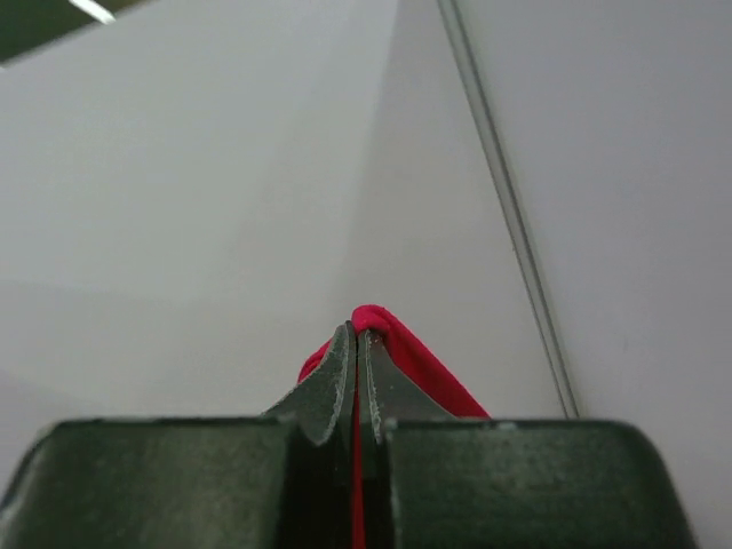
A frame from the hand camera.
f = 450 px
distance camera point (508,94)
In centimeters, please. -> 62.2 centimeters
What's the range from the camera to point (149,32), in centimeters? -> 63.3 centimeters
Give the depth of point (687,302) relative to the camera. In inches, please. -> 17.0 inches
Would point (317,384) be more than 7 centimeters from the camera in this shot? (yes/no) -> Yes
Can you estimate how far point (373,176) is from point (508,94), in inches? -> 9.2 inches
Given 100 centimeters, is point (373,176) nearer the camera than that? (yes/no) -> Yes
